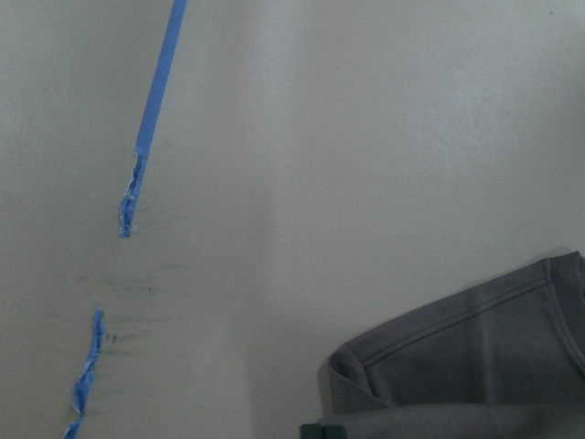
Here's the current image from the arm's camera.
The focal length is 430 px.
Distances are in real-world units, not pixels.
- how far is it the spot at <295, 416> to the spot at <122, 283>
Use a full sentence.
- Measured in 3D, the distance from the spot at <295, 416> to the spot at <122, 283> is 12.6 centimetres.
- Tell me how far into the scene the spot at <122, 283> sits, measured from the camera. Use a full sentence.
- The camera is separated from the spot at <122, 283> by 25.2 centimetres.
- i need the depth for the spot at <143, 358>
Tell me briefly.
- The depth of the spot at <143, 358> is 24.1 centimetres.
